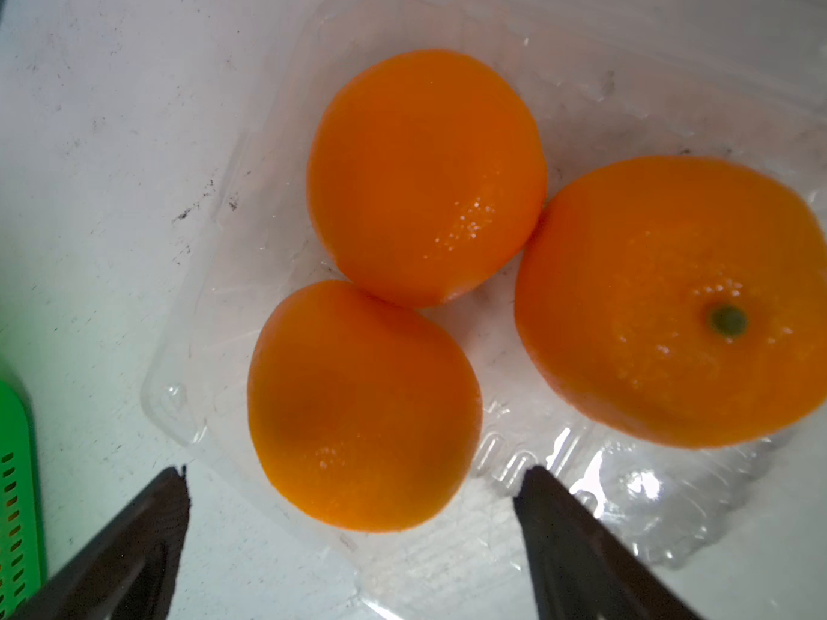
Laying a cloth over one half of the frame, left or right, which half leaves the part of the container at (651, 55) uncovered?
Left.

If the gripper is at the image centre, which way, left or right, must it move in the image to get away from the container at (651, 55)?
Left.

